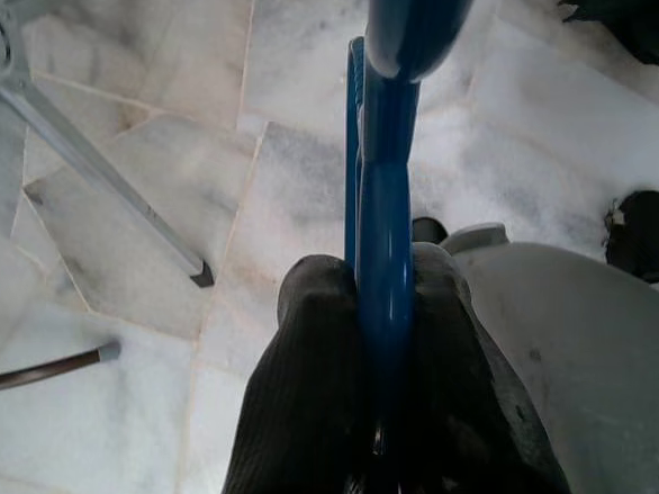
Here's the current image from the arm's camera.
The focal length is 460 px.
Length of the straight line joining the spot at <45, 113> and the spot at <197, 374>? I need it in centimetres.
Answer: ~40.5 cm.
Camera-to-marble floor at <108, 406> range? I need it in centimetres.
Answer: ~68.2 cm.
i need the depth for the spot at <77, 305>
I need it in centimetres.
Answer: ~67.4 cm.
What's the camera depth reading for the spot at <426, 217>? I need it in centimetres.
Answer: ~60.9 cm.
